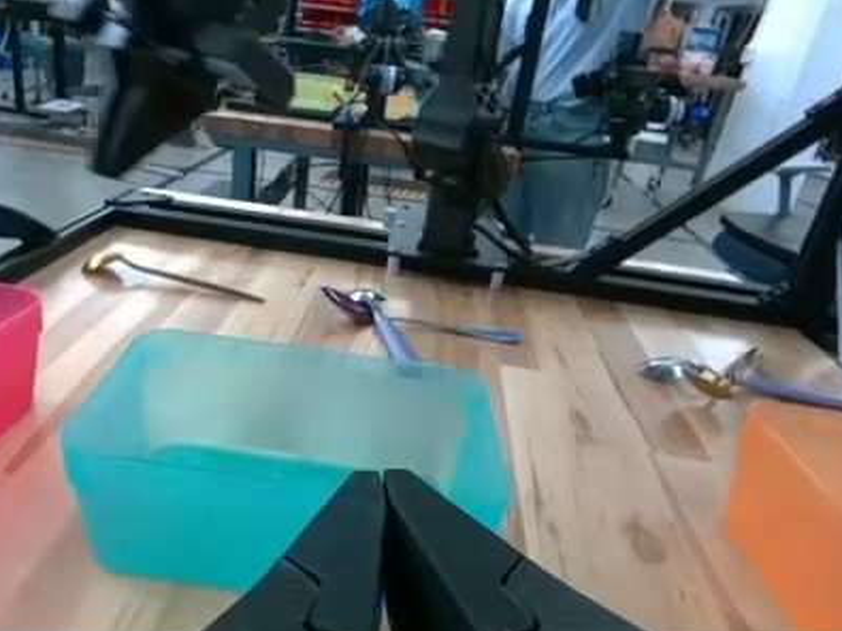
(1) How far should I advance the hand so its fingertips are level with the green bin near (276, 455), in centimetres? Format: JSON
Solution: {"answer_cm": 27.7}
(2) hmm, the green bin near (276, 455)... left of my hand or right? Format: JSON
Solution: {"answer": "left"}
